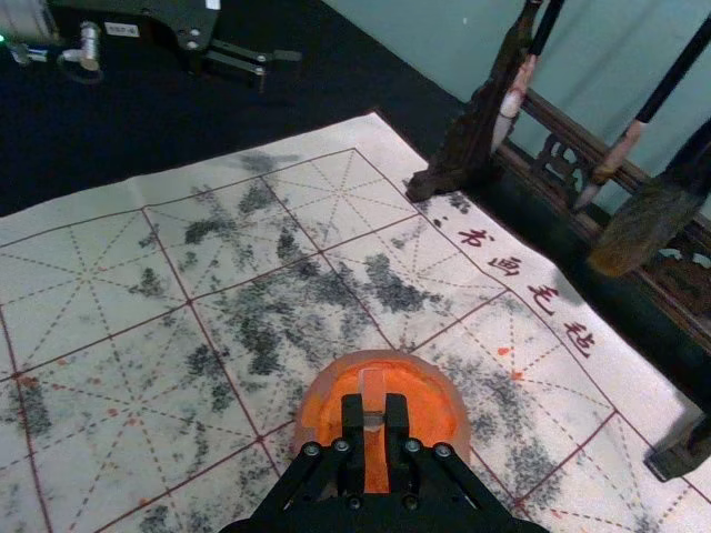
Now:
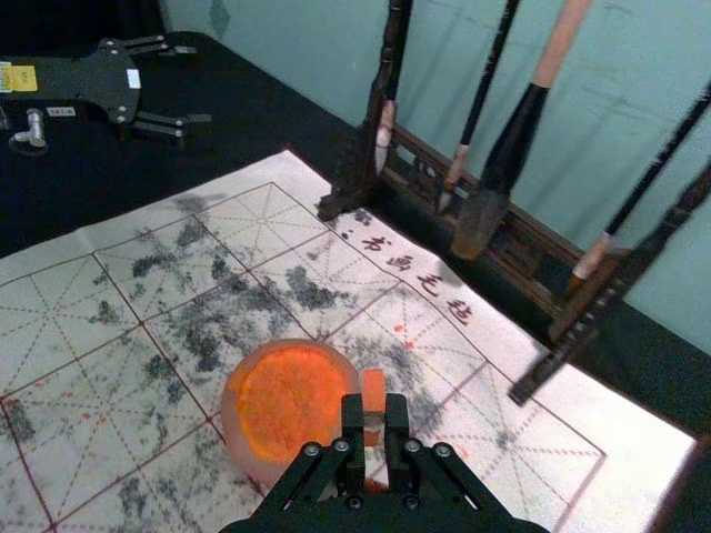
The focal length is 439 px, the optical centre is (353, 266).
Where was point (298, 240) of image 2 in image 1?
[381, 221]
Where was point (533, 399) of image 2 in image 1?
[683, 476]
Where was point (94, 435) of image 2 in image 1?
[120, 440]
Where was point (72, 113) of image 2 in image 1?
[135, 34]
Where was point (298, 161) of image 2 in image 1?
[386, 127]
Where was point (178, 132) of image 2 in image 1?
[259, 70]
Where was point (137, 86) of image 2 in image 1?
[215, 7]
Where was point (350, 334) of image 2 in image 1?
[441, 350]
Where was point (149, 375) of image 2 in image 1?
[192, 370]
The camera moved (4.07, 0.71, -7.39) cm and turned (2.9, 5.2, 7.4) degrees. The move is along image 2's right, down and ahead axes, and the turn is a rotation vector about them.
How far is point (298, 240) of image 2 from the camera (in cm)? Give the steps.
Match in image 1: (381, 221)
Lens distortion: small
With the camera's turn undone = (381, 221) rotated by (-2.9, -5.2, -7.4) degrees = (337, 243)
Shift in x = 337 − 298 = 39 px
Pixels from centre = 337 − 353 = -16 px
Depth = (focal length × move right − pixels from centre × move ahead) / shift = (439 × 4.07 − (-16) × (-7.39)) / 39 = (1786.73 − 118.24) / 39 = 1668.49 / 39 = 42.8 cm
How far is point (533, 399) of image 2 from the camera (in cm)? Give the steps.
Match in image 1: (683, 476)
Lens distortion: small
With the camera's turn undone = (683, 476) rotated by (-2.9, -5.2, -7.4) degrees = (655, 449)
Shift in x = 655 − 533 = 122 px
Pixels from centre = 655 − 353 = 302 px
Depth = (focal length × move right − pixels from centre × move ahead) / shift = (439 × 4.07 − 302 × (-7.39)) / 122 = (1786.73 − (-2231.78)) / 122 = 4018.51 / 122 = 32.9 cm
